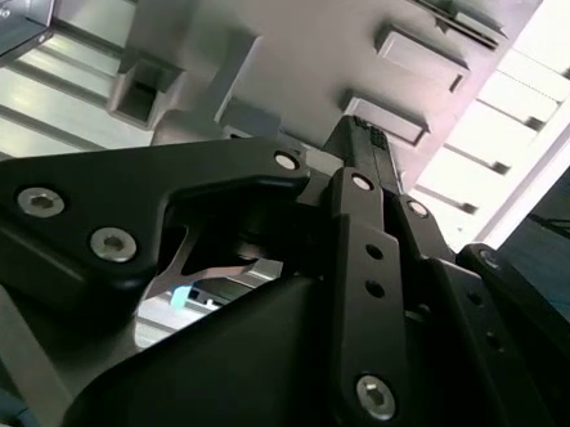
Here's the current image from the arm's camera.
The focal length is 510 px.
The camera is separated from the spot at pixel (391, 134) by 33.1 cm.
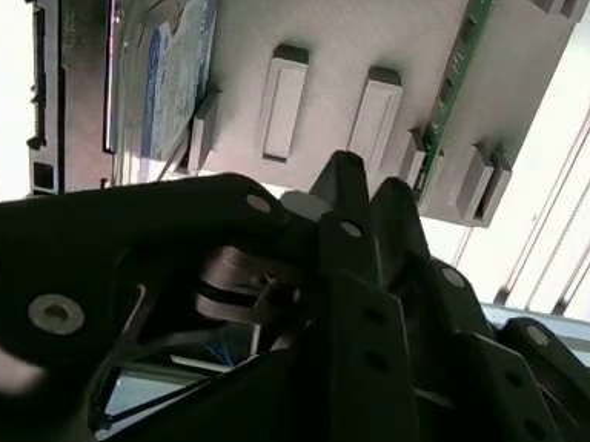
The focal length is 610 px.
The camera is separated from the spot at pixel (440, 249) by 36.1 cm.
